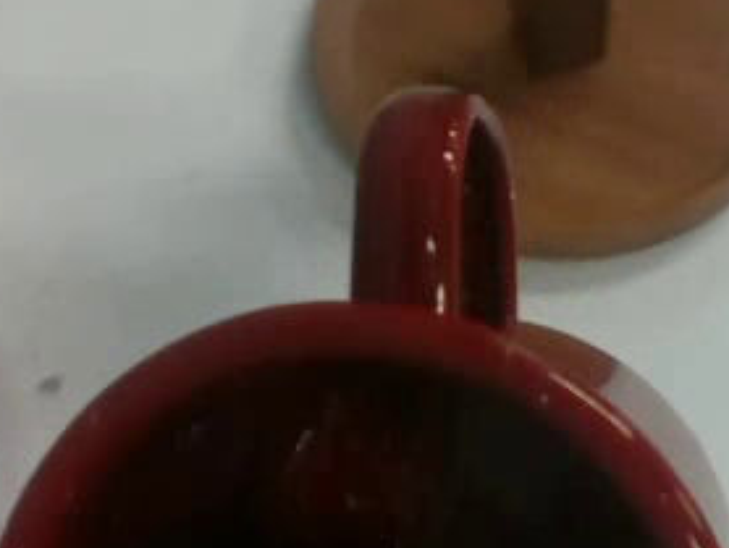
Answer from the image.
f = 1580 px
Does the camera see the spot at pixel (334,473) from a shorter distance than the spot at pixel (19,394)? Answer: yes
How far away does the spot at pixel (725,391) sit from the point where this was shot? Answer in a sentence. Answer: The picture puts the spot at pixel (725,391) at a depth of 0.426 m.
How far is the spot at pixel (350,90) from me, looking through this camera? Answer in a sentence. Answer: Along the camera's viewing axis, the spot at pixel (350,90) is 0.471 m out.
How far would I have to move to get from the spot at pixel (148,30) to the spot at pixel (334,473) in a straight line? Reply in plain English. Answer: Straight-line distance, the spot at pixel (148,30) to the spot at pixel (334,473): 0.309 m.
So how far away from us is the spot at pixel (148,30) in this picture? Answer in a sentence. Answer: The distance between the camera and the spot at pixel (148,30) comes out to 0.511 m.
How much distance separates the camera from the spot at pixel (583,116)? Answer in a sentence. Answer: The spot at pixel (583,116) appears at a camera distance of 0.463 m.
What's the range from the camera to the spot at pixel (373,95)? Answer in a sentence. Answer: In this image, the depth of the spot at pixel (373,95) is roughly 0.472 m.
